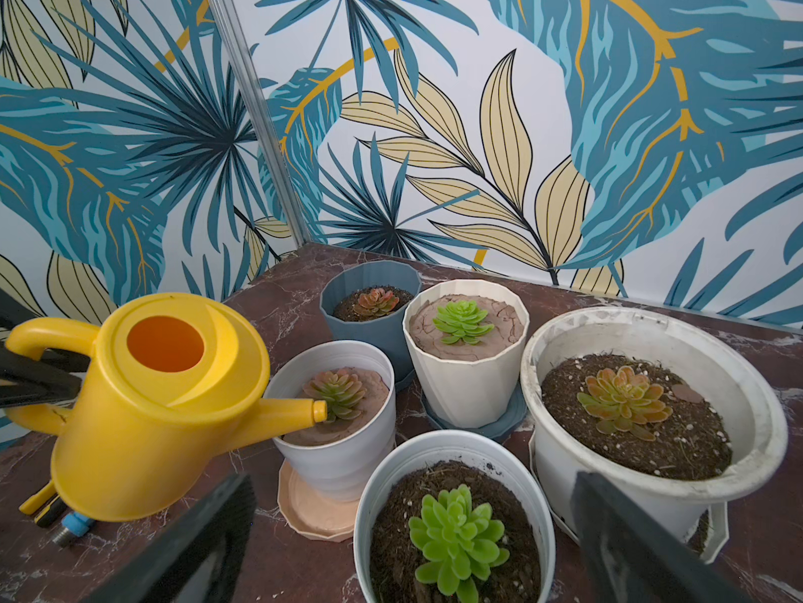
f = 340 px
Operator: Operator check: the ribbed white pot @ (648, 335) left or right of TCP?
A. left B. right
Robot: B.
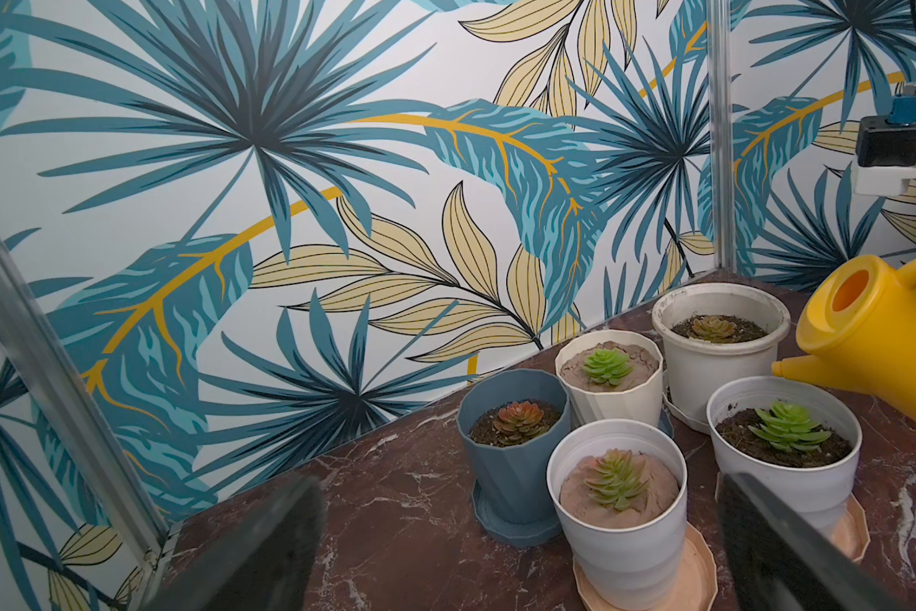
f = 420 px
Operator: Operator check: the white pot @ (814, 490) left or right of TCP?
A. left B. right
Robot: B.
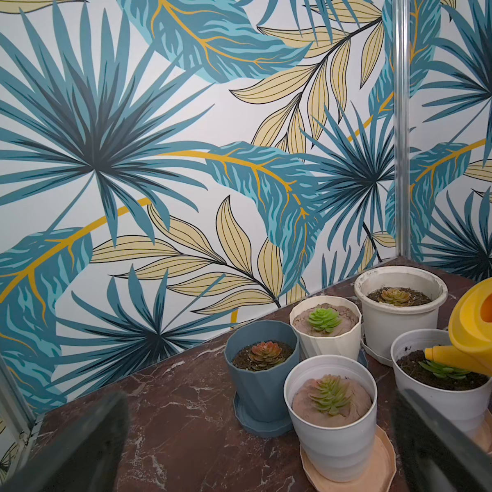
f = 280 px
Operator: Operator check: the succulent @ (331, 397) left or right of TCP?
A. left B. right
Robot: B.
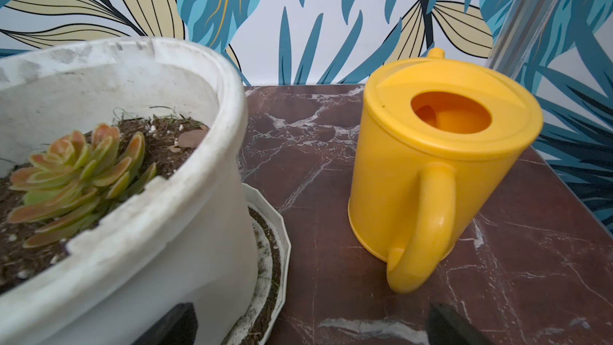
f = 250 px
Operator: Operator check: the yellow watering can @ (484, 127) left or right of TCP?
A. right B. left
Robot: A.
